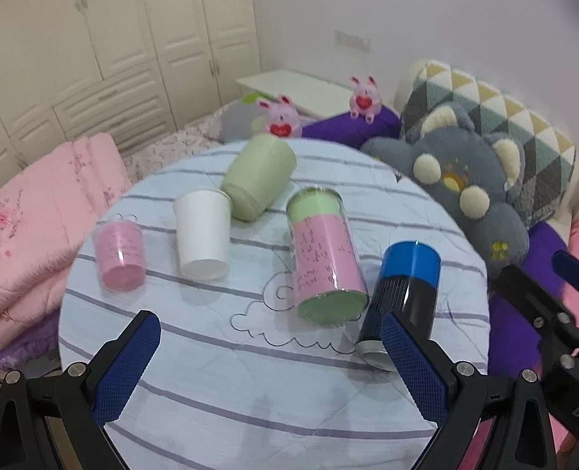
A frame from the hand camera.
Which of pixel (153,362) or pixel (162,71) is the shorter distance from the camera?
pixel (153,362)
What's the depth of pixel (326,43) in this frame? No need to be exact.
1227 mm
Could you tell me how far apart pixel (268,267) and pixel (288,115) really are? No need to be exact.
503 mm
